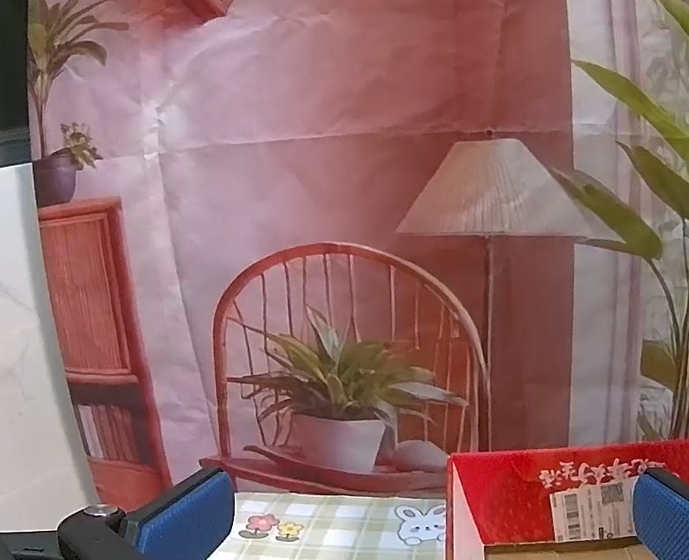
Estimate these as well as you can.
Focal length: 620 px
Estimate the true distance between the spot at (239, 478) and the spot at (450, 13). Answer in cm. around 77.1 cm
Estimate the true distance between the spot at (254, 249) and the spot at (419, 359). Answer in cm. around 27.7 cm
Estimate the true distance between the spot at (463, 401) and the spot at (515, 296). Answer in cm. around 16.5 cm
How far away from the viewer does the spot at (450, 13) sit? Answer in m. around 0.719 m
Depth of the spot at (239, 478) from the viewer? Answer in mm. around 983 mm
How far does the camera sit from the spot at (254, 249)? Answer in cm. around 87.4 cm
